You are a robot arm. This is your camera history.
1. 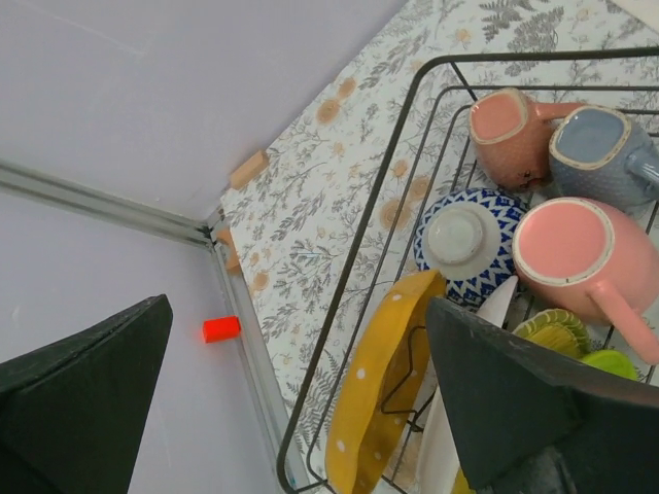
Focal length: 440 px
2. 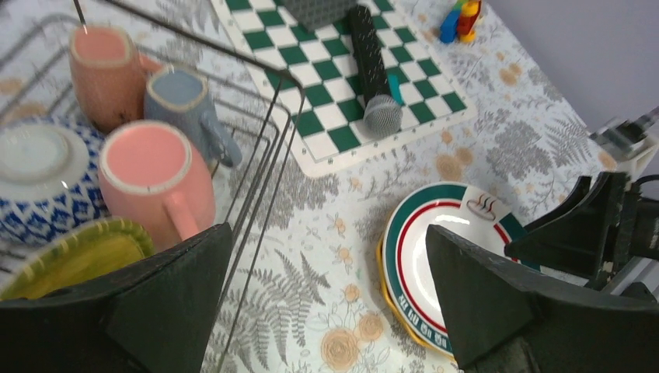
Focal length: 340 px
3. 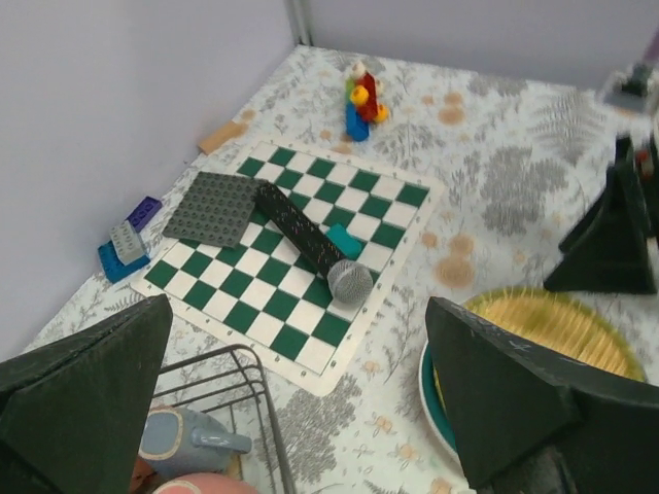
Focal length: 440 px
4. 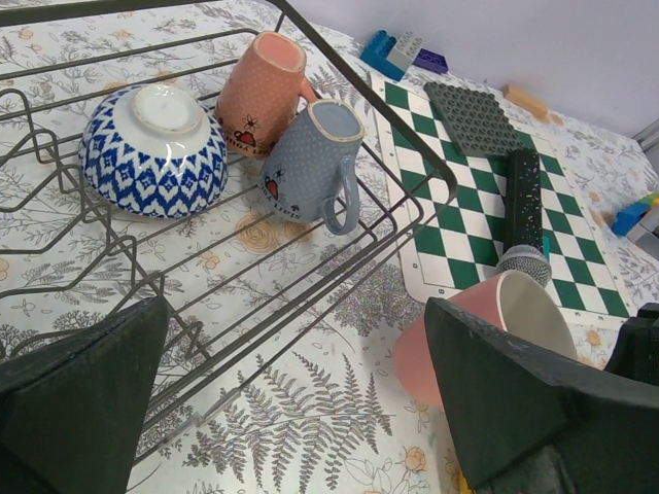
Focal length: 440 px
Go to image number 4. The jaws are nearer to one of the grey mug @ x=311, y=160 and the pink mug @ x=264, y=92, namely the grey mug.
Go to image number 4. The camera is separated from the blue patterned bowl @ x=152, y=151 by 30.7 centimeters.
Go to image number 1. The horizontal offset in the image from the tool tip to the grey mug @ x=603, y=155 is 19.7 centimeters to the right.
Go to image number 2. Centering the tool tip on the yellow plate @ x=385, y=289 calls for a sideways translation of 6.0 centimeters to the right.
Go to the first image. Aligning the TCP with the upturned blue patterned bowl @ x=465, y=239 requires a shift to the right.
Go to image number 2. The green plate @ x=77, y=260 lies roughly 13.6 centimeters from the fingertips.
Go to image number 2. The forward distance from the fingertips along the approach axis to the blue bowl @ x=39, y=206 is 6.8 centimeters.
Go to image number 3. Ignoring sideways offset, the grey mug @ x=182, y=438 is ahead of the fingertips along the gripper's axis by 4.0 centimeters.
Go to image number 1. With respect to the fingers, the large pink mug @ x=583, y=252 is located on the right.
